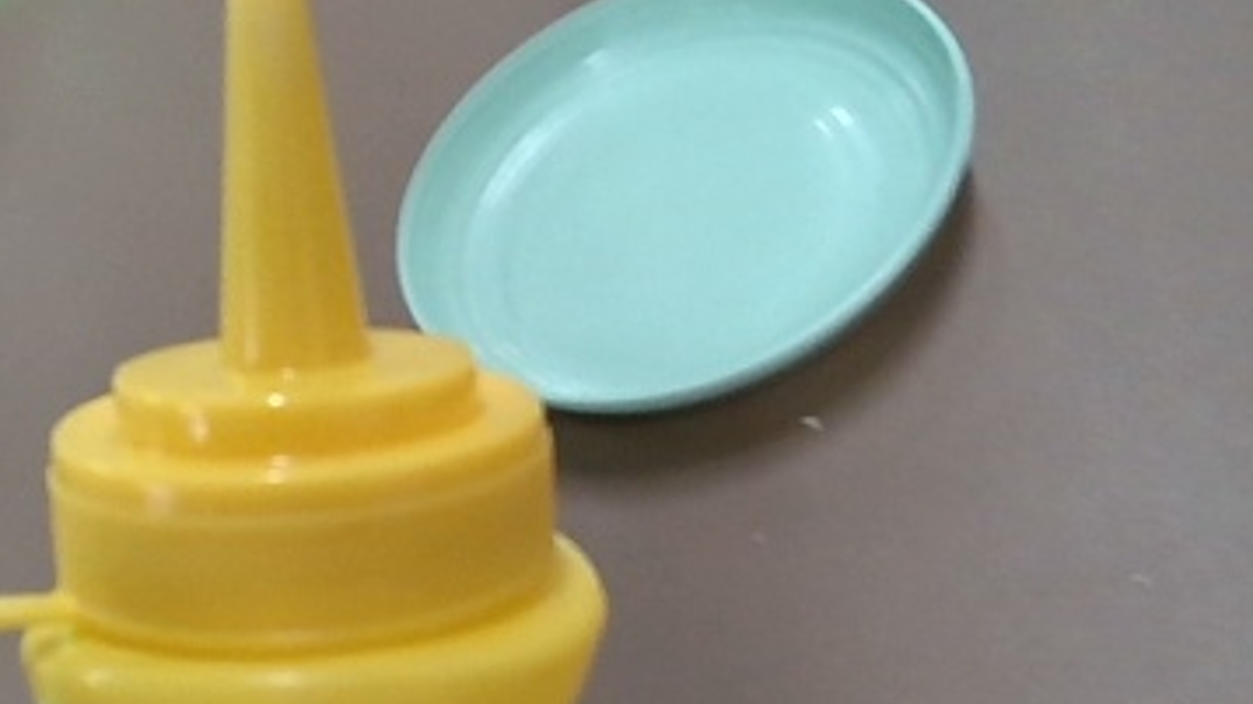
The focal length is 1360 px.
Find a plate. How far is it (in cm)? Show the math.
Position in the image: (691, 183)
Edges: (416, 321), (958, 50)
Size in the image = √((958 - 416)² + (321 - 50)²) = 606 px
True size ≈ 19.7 cm
Distance = focal length · true size / size in the image = 1360 · 19.7 / 606 = 44.2 cm
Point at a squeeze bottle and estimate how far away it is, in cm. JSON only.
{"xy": [309, 677], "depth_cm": 9.7}
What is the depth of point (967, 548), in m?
0.371
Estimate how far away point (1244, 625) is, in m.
0.331
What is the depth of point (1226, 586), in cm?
33.8
